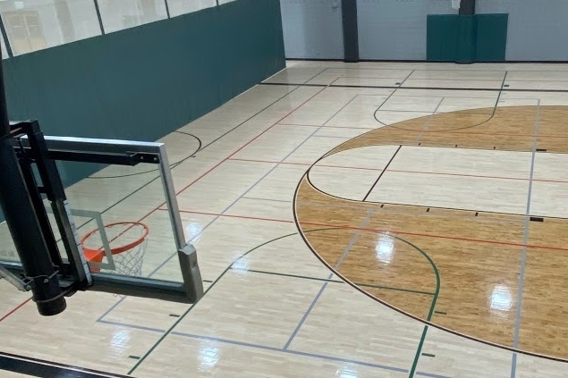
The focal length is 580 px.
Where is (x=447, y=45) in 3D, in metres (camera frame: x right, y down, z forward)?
(5.35, -4.68, 18.58)

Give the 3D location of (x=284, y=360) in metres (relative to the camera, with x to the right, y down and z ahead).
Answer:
(0.01, 1.73, 5.78)

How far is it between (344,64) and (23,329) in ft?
49.0

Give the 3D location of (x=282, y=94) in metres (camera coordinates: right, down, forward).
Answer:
(0.01, -2.61, 16.38)

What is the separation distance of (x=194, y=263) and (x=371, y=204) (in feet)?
19.1

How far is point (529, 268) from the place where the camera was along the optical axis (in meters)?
6.81

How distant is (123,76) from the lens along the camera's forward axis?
12100 mm

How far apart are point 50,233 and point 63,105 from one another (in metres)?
8.22

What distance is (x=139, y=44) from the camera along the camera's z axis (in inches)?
490

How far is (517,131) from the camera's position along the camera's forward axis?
38.4 ft

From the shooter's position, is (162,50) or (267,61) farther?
(267,61)

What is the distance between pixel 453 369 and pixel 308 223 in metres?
3.65

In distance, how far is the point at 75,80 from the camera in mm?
10978

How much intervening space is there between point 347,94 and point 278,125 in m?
3.09

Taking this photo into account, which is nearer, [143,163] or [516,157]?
[143,163]

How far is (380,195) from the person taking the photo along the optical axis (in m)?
9.29

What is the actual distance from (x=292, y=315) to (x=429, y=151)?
18.8 feet

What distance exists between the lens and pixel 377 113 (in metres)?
13.7

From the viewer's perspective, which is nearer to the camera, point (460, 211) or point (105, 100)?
point (460, 211)

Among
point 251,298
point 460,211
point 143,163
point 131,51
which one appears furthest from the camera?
point 131,51

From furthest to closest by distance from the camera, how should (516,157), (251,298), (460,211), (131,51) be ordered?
(131,51), (516,157), (460,211), (251,298)

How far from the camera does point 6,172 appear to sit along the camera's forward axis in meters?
2.73

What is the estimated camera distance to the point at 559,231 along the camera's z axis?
301 inches
